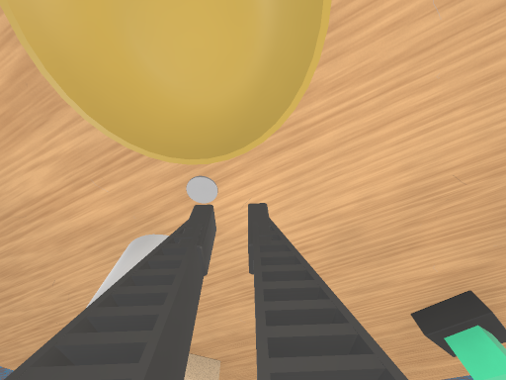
<question>What forward advance puts the fingertips level with the box seen at (457, 319)?
A) 1 inch
B) 2 inches</question>
<answer>A</answer>
<question>My fingers vs the coin: how far apart, left to right?
A) left by 1 inch
B) right by 1 inch</question>
<answer>A</answer>
<question>Would you say the end effector should go up or down, in its camera view, to point directly at the block seen at (479, 353)?
A) down
B) up</question>
<answer>A</answer>
<question>Q: in the gripper's frame, how should the end effector translate to align with the box seen at (457, 319)?
A) right by 9 inches, up by 6 inches
B) left by 9 inches, down by 6 inches
C) left by 9 inches, up by 6 inches
D) right by 9 inches, down by 6 inches</question>
<answer>D</answer>
<question>What lateral offset separates the block seen at (479, 353) from the gripper's fingertips?
A) left by 9 inches
B) right by 9 inches</question>
<answer>B</answer>
<question>What lateral offset do the fingertips have to make up to be aligned with the bowl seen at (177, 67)?
A) left by 1 inch
B) right by 1 inch</question>
<answer>A</answer>
